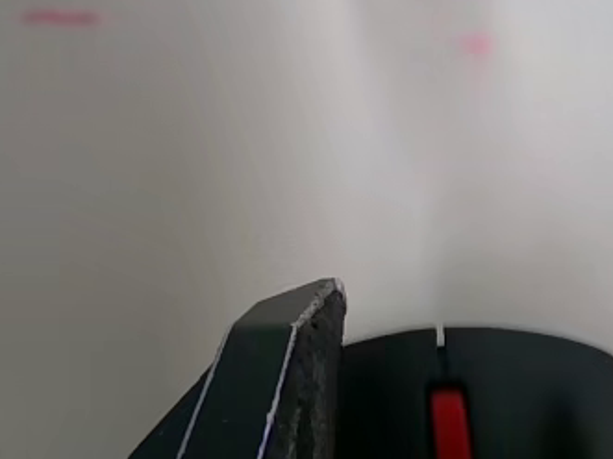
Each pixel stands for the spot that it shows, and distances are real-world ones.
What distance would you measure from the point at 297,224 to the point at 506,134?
0.139ft

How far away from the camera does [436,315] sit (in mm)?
122

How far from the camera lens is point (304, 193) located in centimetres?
13.5

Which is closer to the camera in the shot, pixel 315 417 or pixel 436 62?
pixel 315 417

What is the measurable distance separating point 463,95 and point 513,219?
27mm

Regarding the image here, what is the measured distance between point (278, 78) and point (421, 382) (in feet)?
0.233

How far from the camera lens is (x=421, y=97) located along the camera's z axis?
14.0 centimetres

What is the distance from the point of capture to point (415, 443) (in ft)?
0.313

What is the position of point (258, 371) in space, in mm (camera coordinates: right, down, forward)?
(-4, 13, 69)

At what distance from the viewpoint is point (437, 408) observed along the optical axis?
0.098 metres

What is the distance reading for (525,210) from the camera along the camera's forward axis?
5.01 inches

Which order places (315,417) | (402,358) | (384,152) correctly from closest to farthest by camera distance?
(315,417) → (402,358) → (384,152)

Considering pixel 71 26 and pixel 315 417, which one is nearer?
pixel 315 417

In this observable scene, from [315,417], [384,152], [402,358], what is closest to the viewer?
[315,417]

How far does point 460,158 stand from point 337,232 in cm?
2.7

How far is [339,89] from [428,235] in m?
0.035

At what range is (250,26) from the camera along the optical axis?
0.492ft

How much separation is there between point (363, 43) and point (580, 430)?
85 mm

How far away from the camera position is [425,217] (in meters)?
0.130

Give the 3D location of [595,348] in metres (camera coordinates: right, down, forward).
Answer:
(0.044, 0.018, 0.105)

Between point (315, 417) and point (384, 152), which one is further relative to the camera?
point (384, 152)

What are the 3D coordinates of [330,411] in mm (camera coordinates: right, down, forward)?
(3, 20, 81)

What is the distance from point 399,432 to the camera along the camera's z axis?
0.312ft
